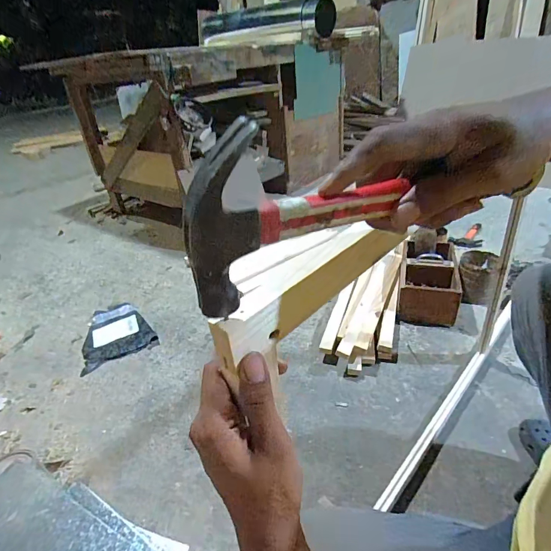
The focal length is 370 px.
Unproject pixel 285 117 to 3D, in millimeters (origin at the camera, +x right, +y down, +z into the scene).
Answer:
(66, -1034, 2404)

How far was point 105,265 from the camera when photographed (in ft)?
5.785

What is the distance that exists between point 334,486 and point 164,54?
1618mm

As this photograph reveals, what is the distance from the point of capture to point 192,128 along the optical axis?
5.091ft

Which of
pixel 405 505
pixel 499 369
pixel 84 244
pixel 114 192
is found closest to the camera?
pixel 405 505

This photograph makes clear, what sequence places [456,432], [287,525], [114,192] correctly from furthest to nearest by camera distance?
[114,192], [456,432], [287,525]

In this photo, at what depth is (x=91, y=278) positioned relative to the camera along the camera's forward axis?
66.29 inches

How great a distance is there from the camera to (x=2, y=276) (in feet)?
6.055

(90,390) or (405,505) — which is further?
(90,390)

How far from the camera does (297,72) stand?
7.491 feet

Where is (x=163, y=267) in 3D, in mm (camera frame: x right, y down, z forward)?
(-511, -36, 1670)

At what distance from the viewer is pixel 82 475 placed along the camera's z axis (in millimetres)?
860

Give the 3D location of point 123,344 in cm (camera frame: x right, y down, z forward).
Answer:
(-51.7, 23.4, 125.1)

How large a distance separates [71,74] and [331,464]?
7.605 feet

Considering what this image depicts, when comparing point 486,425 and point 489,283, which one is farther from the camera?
point 489,283

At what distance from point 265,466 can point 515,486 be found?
2.583 ft

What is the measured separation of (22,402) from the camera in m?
1.089

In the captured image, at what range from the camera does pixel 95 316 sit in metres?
1.411

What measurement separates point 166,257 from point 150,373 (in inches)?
31.76

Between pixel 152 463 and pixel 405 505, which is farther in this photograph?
pixel 152 463

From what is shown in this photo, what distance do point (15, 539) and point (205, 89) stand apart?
165.1cm

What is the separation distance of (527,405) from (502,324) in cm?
32.1

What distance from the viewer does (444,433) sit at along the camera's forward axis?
0.858 meters
